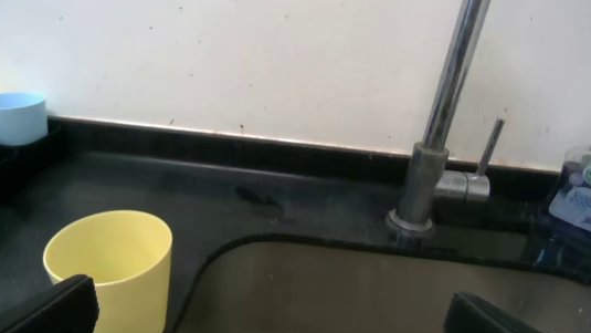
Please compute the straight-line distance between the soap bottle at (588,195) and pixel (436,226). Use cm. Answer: 17.9
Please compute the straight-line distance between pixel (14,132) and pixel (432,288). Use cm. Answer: 52.4
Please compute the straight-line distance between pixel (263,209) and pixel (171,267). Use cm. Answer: 13.9
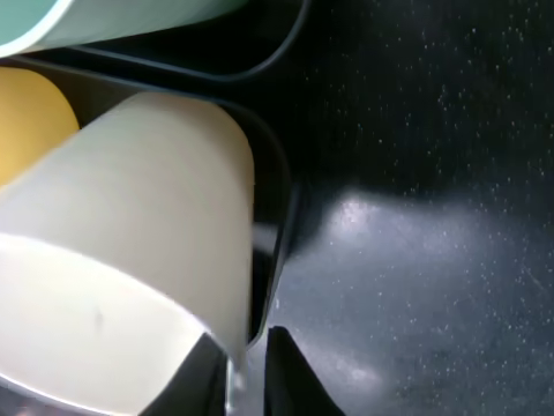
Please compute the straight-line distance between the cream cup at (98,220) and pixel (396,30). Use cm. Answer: 10.4
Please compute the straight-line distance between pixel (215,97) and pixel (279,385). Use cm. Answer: 11.0
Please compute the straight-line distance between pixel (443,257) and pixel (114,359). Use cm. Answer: 11.7
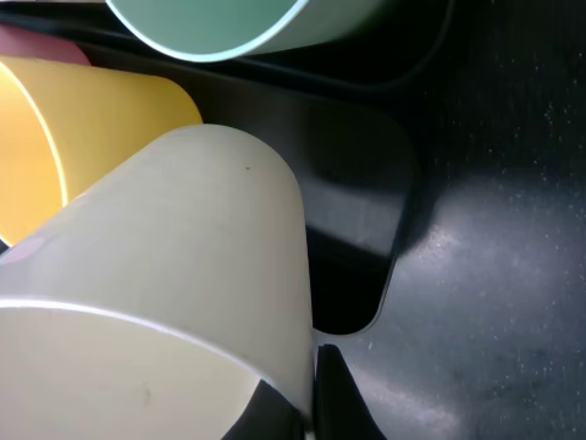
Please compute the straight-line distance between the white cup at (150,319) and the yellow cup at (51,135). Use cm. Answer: 10.4
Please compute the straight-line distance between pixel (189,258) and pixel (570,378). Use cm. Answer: 17.5
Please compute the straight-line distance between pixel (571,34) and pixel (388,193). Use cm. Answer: 8.5
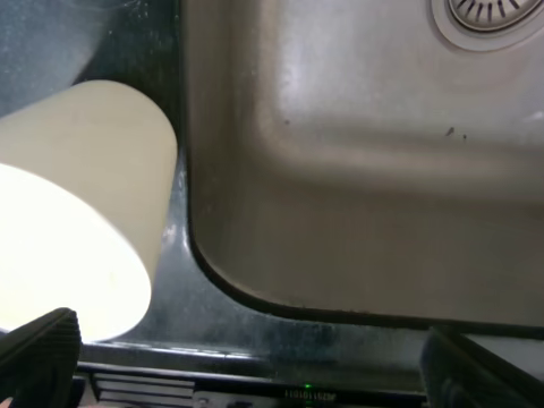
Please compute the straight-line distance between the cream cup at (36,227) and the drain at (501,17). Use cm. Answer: 35.3
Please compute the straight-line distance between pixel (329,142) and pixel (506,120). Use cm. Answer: 16.0
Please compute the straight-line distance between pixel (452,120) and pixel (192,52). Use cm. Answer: 27.5
